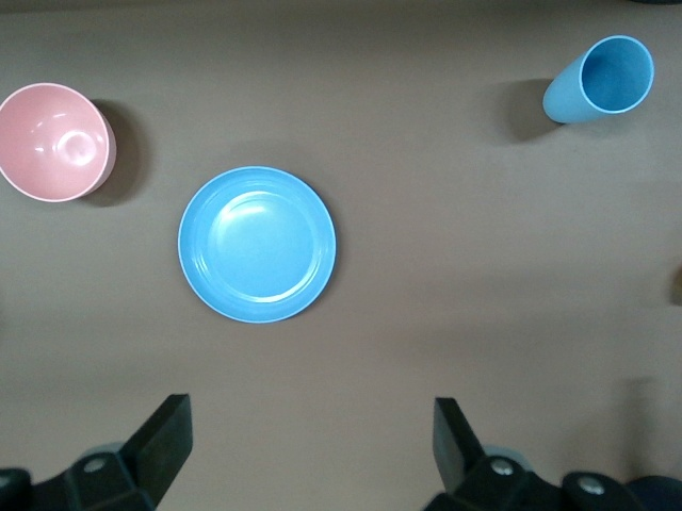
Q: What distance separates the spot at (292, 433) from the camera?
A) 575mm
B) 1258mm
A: A)
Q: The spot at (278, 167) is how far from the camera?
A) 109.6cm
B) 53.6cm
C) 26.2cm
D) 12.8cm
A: B)
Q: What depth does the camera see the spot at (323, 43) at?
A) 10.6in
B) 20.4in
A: B)
